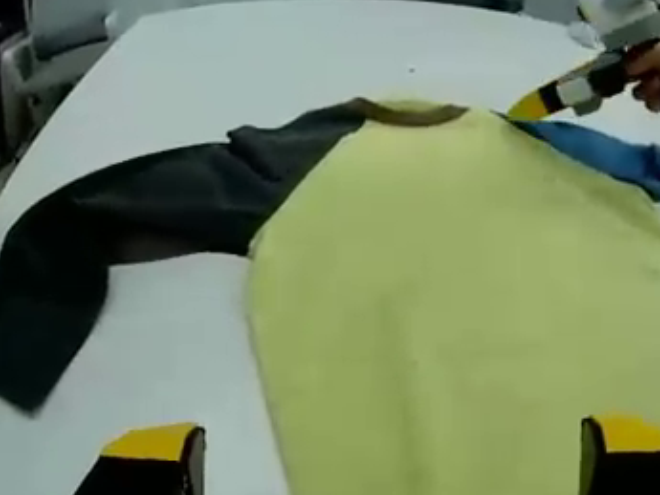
Can you tell me which is farther away, pixel [412, 245] or the white table seen at [234, 46]?
[A] pixel [412, 245]
[B] the white table seen at [234, 46]
[B]
Checking: how far is the grey chair seen at [71, 8] from the white table seen at [234, 46]?
[A] 175.6cm
[B] 255.0cm
[A]
Depth estimate for the grey chair seen at [71, 8], please.
[A] 148.9cm
[B] 274.7cm
[C] 506.8cm
[A]
Measure how much further back pixel [496, 251] is relative to pixel [540, 455].
[A] 19.4cm
[B] 9.8cm
[B]
